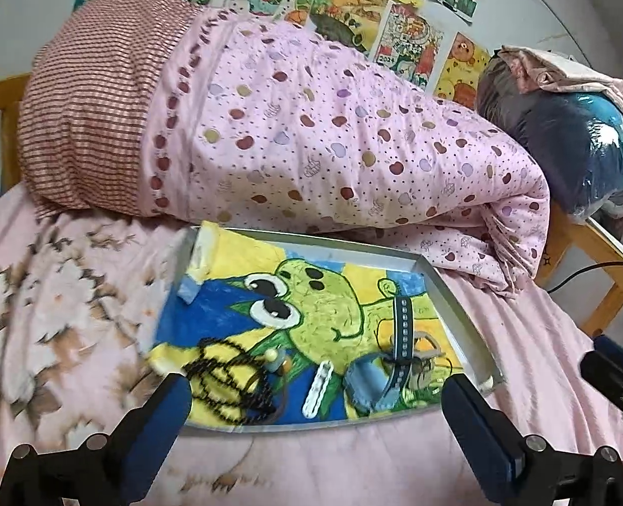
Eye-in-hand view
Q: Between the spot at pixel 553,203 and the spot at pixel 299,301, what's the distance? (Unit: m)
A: 0.580
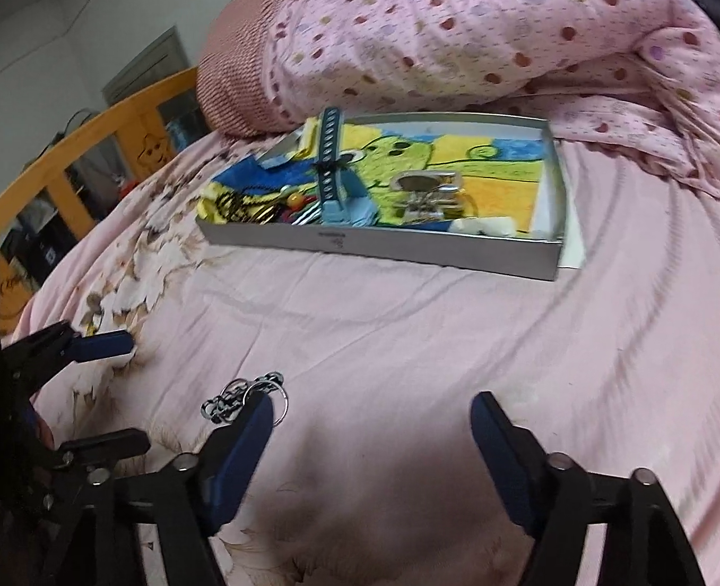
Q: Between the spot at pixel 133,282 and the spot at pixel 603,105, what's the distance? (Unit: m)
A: 0.594
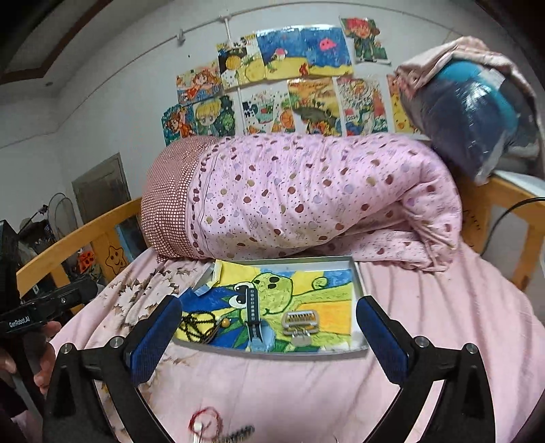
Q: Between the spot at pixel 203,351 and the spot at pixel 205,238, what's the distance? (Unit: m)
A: 0.283
